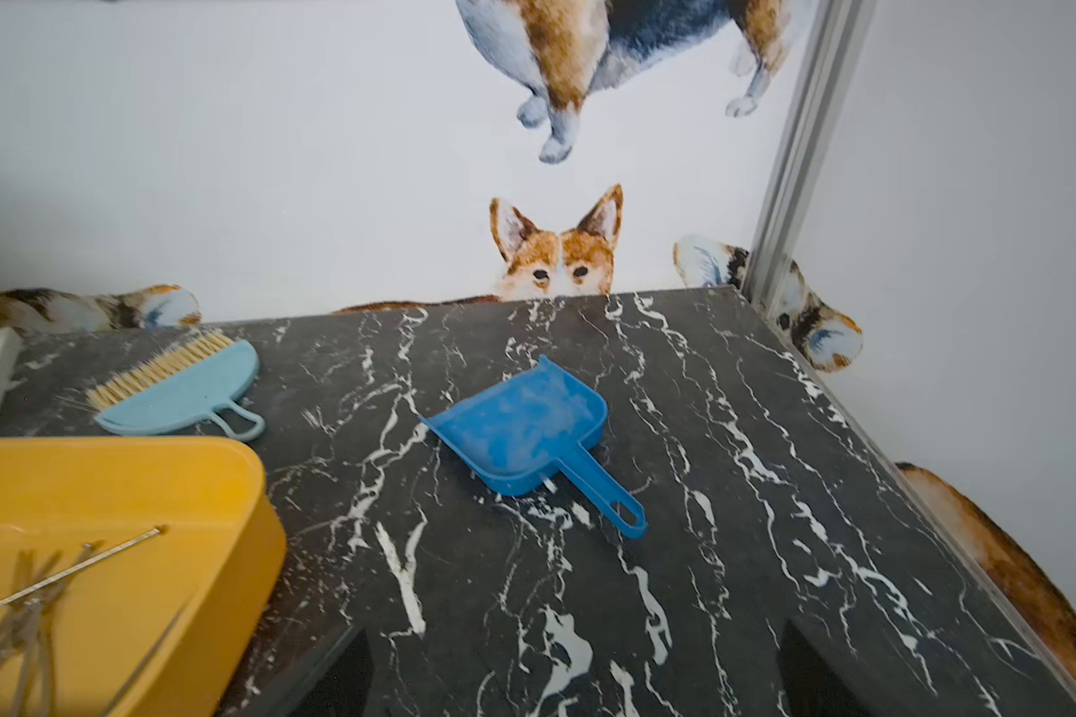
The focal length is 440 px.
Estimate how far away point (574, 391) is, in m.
0.385
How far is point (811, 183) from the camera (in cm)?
50.4
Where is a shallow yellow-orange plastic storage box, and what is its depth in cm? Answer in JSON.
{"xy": [58, 495], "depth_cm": 27.5}
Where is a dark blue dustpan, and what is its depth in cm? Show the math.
Location: (523, 432)
Edge pixels: (513, 496), (606, 403)
Span in the image = sqrt((606 - 513)^2 + (496 - 403)^2) = 132 px
Actual span ≈ 10.5 cm
Depth = focal length * actual span / span in the image = 440 * 10.5 / 132 = 35.0 cm
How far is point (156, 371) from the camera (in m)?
0.400
